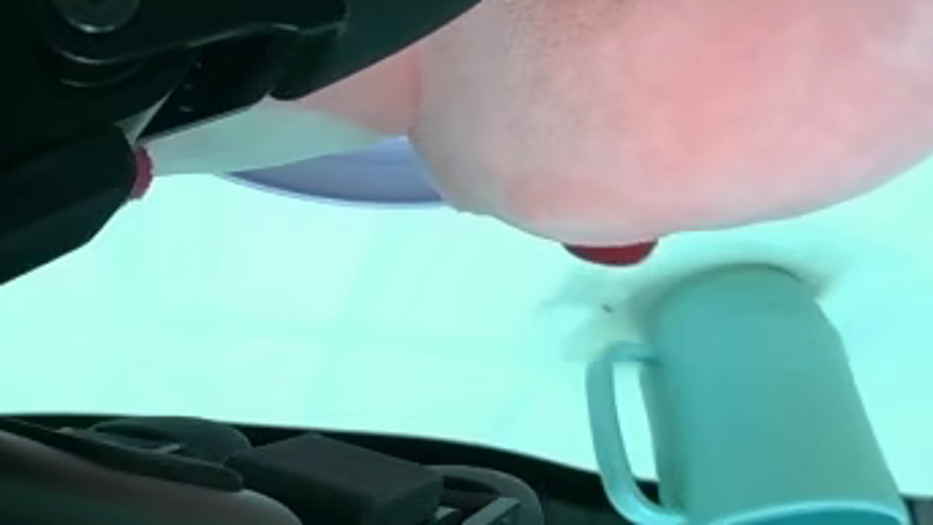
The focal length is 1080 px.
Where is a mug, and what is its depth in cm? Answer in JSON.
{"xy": [776, 485], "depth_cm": 33.7}
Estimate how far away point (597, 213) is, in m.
0.165
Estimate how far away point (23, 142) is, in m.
0.081
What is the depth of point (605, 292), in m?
0.392
